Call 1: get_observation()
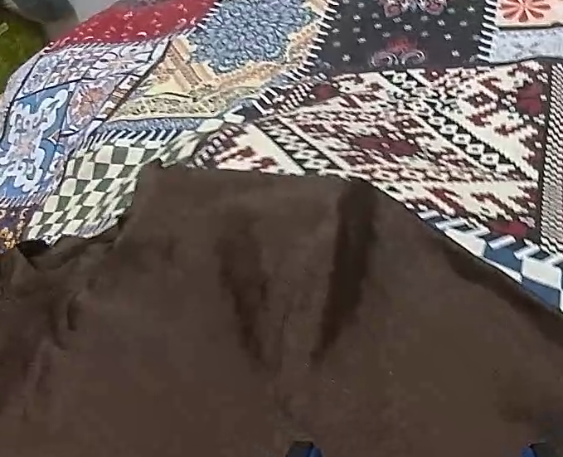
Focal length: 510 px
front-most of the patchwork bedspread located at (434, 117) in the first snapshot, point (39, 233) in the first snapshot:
patchwork bedspread located at (434, 117) in the first snapshot
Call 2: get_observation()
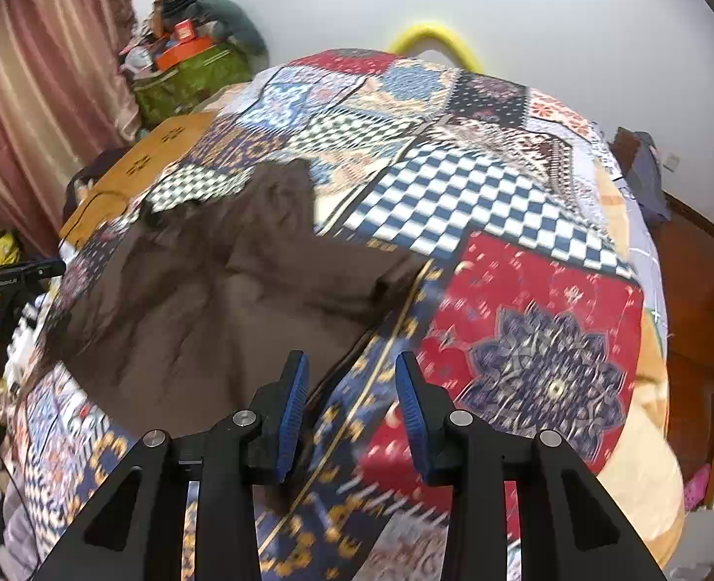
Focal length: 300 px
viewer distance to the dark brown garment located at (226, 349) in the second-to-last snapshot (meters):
0.16
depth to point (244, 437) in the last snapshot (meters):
0.07
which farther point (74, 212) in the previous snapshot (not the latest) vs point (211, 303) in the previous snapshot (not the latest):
point (74, 212) in the previous snapshot (not the latest)
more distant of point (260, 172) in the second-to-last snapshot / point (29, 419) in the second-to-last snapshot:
point (260, 172) in the second-to-last snapshot
